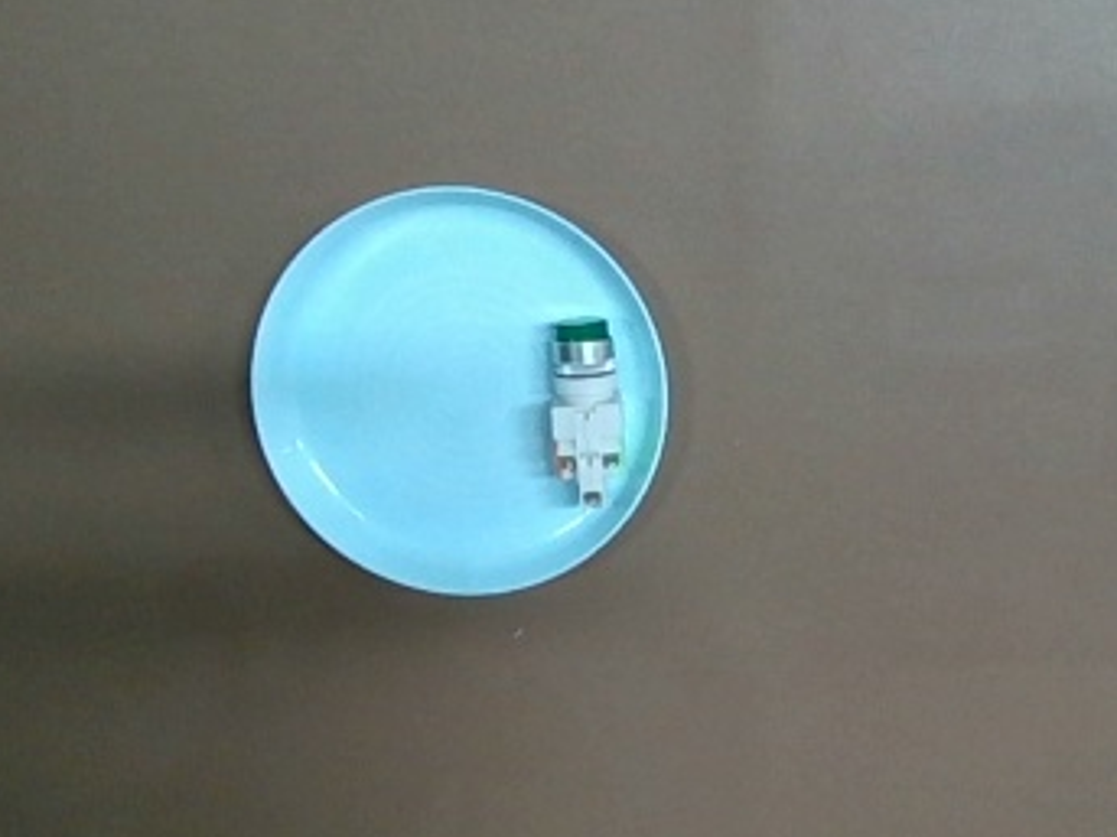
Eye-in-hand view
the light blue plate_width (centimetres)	18.5
